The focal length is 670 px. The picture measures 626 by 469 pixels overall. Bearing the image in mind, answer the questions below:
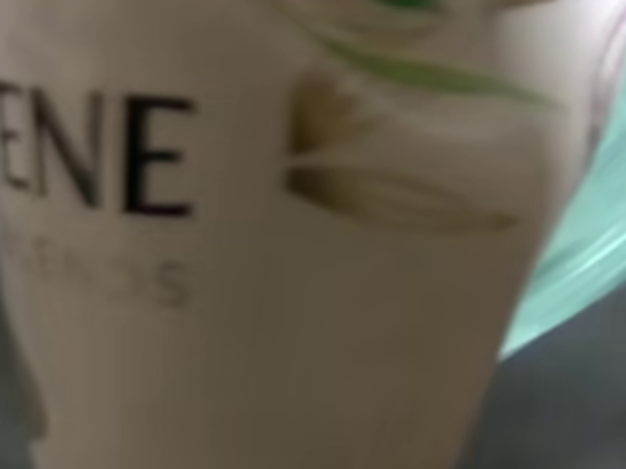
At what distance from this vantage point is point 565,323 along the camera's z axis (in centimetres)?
10.3

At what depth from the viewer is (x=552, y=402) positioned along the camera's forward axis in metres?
0.105

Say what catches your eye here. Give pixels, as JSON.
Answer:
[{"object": "cream-coloured plastic tube", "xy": [244, 284]}]

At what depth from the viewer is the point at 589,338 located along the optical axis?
103 mm

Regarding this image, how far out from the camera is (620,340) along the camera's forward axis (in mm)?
103

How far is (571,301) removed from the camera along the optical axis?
0.101m
